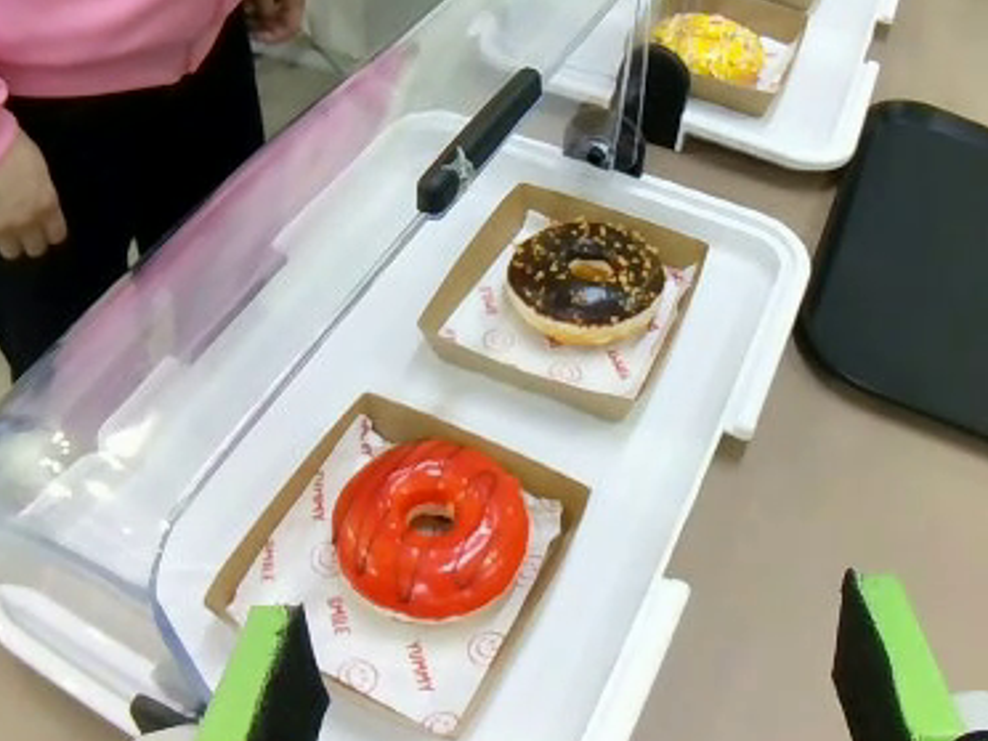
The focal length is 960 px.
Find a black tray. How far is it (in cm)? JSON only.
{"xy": [984, 293], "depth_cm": 61.7}
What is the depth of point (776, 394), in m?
0.549
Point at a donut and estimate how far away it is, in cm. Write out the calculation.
Location: (428, 521)
Edge pixels: (333, 531), (529, 531)
Apparent span = 529 - 333 = 196 px
Physical span ≈ 9.3 cm
Depth = focal length × physical span / apparent span = 960 × 9.3 / 196 = 45.6 cm
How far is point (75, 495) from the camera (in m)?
0.291
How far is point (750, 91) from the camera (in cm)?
72.7
